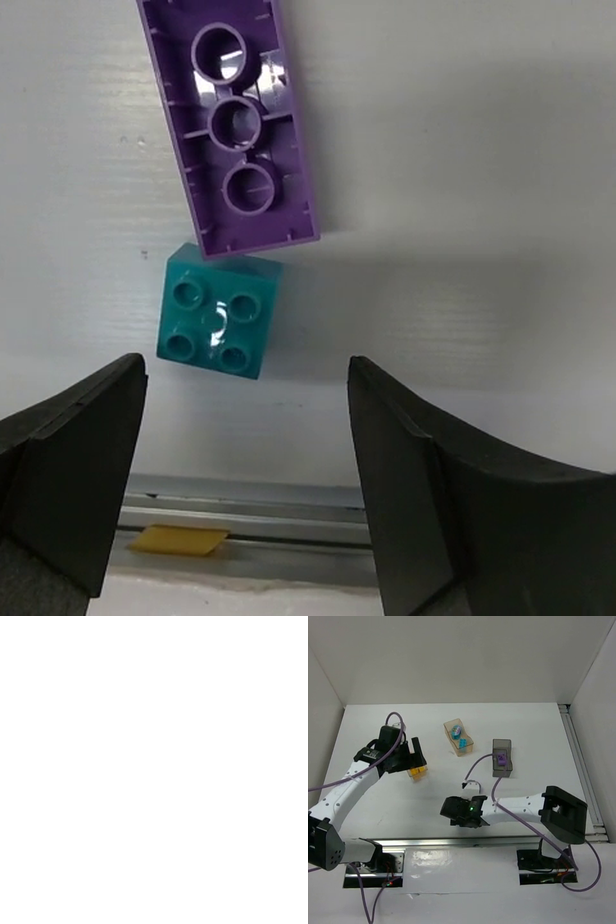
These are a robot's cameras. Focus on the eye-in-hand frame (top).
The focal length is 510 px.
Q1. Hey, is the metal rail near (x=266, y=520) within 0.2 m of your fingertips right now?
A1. yes

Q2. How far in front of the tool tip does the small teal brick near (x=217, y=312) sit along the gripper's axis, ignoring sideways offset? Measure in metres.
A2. 0.007 m

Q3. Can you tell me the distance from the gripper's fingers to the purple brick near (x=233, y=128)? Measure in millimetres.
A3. 67 mm

